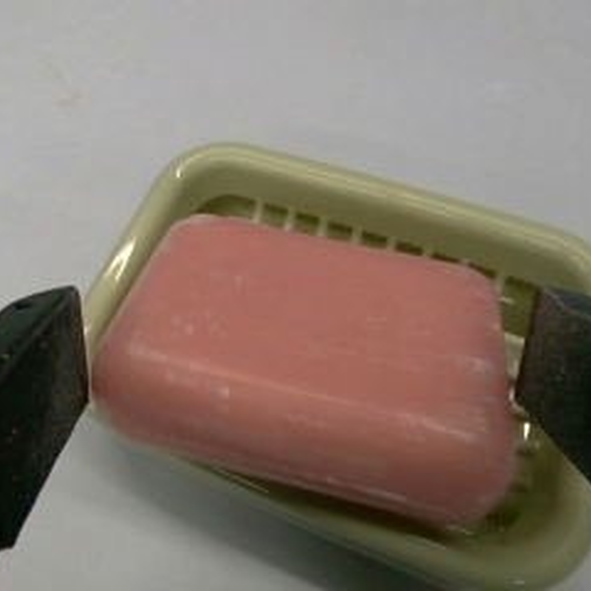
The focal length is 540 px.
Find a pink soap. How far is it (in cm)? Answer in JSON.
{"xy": [299, 363], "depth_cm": 10.3}
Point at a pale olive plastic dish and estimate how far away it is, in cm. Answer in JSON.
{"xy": [518, 550], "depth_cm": 10.2}
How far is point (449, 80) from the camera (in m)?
0.20
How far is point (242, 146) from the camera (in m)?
0.15
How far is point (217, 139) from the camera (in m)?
0.20
